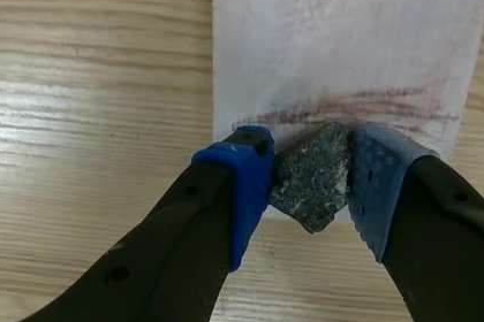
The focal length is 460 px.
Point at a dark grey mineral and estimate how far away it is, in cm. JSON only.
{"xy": [310, 170], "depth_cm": 12.8}
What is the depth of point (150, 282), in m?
0.07
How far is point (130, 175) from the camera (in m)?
0.14
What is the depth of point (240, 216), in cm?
11.5
